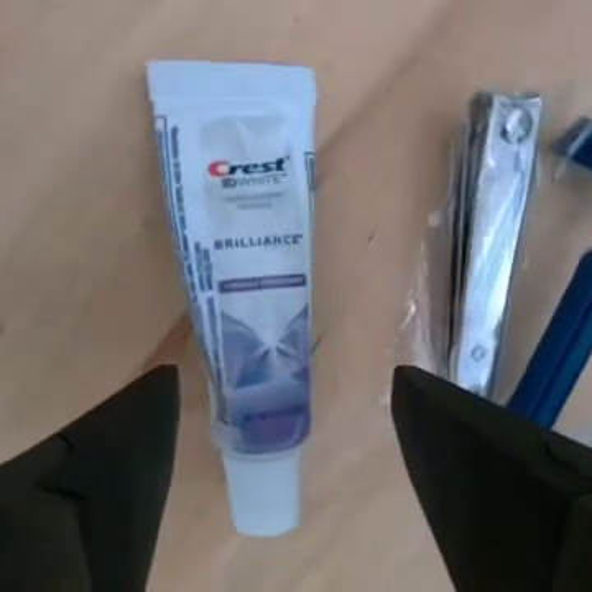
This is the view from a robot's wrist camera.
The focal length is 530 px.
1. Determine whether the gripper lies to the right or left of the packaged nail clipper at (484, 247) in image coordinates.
left
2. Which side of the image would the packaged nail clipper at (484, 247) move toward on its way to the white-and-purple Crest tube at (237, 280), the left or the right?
left
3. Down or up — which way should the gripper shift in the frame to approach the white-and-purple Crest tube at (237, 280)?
up
